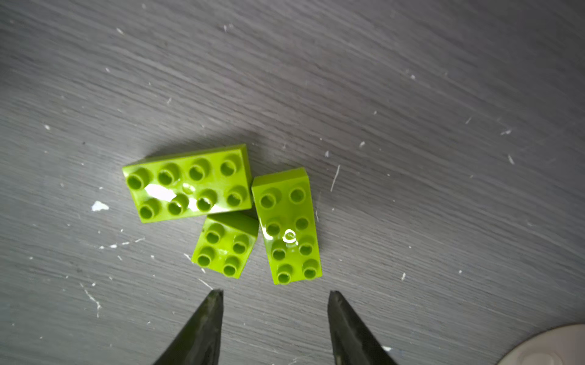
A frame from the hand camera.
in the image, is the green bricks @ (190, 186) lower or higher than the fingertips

Higher.

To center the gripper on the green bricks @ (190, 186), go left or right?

Left.

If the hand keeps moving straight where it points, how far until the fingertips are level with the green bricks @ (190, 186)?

3.4 cm.

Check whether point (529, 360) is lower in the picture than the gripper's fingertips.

Yes.

